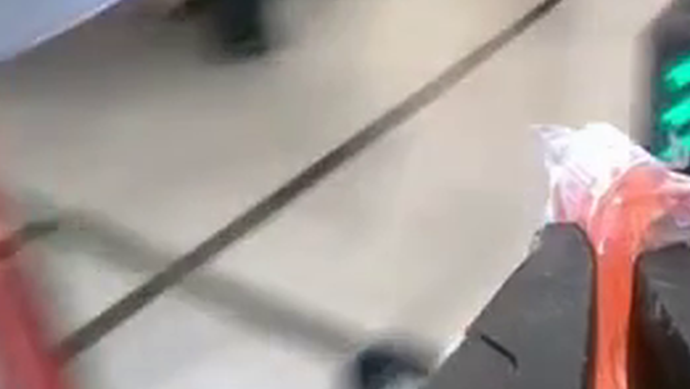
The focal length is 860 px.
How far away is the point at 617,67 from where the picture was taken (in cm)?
309.5

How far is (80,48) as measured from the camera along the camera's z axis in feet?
12.301

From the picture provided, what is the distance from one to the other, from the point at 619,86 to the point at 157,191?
1590 millimetres

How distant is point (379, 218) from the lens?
245.0cm

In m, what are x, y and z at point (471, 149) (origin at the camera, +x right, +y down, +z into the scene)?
(0.405, -0.142, 2.703)

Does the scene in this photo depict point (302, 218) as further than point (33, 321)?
Yes

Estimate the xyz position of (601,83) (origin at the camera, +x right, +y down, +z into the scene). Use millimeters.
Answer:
(931, -401, 3001)

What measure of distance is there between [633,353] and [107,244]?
2521mm

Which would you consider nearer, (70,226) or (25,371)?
(25,371)

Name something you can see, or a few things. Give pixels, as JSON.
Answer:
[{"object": "red wrapped sweet", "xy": [622, 199]}]

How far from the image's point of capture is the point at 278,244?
7.889 feet

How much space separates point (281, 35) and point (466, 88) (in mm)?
952

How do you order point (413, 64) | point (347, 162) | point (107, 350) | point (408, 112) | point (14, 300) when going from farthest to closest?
point (413, 64) > point (408, 112) > point (347, 162) > point (107, 350) > point (14, 300)

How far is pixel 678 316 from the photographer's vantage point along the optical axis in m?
0.074

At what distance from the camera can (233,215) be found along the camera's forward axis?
254.6 cm

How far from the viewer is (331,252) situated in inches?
91.88

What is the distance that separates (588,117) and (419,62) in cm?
78.3

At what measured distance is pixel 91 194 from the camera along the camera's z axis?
9.030 feet
